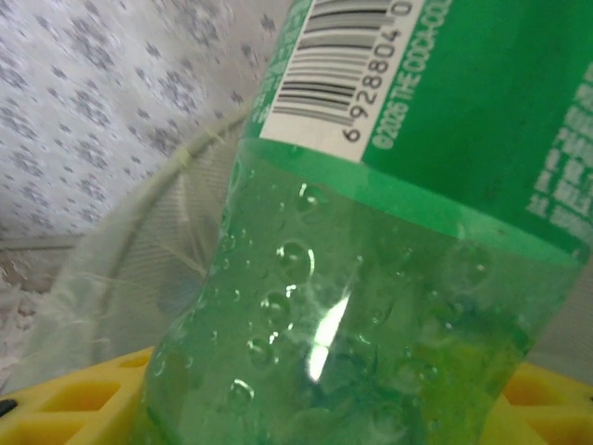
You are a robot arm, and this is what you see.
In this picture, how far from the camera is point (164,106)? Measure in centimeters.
39.0 centimeters

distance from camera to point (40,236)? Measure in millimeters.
681 millimeters

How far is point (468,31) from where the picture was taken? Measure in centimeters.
5.1 centimeters

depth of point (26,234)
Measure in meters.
0.689 meters

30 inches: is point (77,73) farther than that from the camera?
no

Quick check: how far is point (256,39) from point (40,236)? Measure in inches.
24.1 inches

